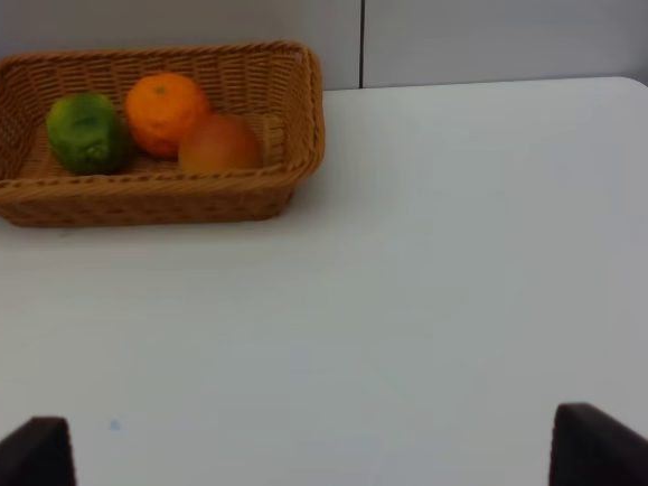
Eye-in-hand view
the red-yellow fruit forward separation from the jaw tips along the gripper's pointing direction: 16.5 inches
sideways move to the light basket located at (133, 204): left by 4.7 inches
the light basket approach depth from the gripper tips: 15.7 inches
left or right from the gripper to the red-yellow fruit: left
